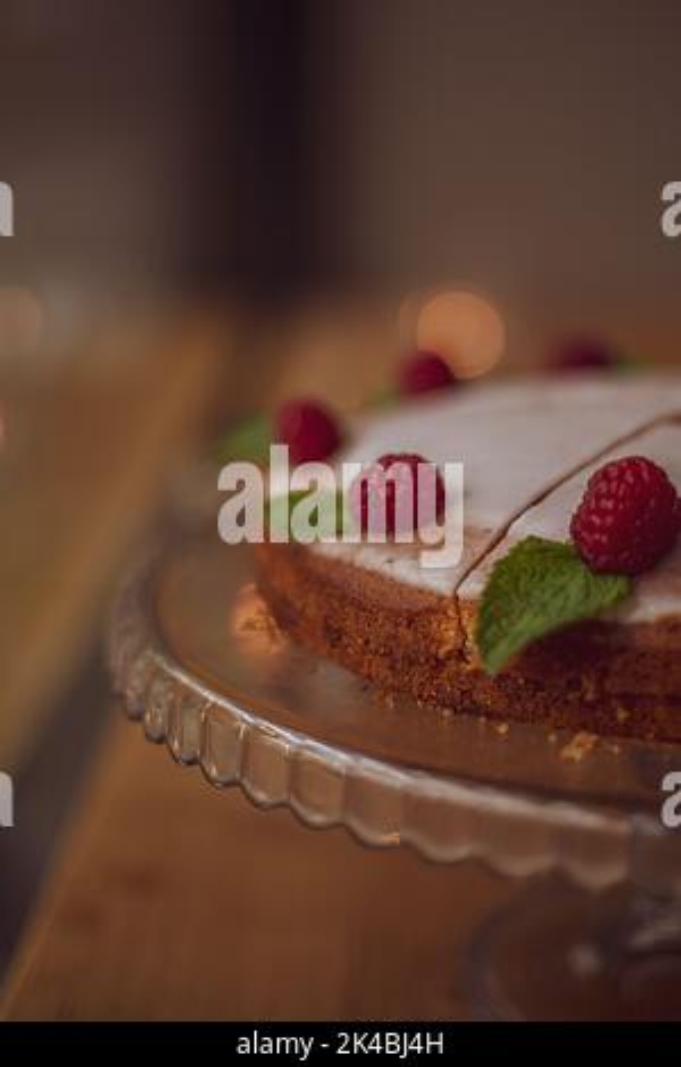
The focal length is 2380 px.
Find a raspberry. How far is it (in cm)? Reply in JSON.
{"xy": [398, 493], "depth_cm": 53.9}
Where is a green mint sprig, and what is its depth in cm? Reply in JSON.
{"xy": [539, 598], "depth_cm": 49.8}
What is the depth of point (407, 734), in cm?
50.2
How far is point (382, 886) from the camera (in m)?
0.61
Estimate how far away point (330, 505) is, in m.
0.56
